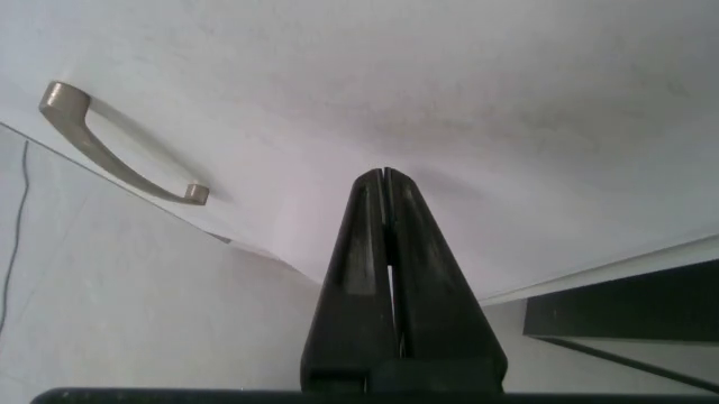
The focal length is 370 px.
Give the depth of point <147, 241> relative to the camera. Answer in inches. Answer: About 37.6 inches.
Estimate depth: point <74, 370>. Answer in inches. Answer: About 35.6 inches.
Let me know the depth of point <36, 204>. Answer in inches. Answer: About 38.7 inches.
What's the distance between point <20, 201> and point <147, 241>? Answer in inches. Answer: About 14.9 inches.
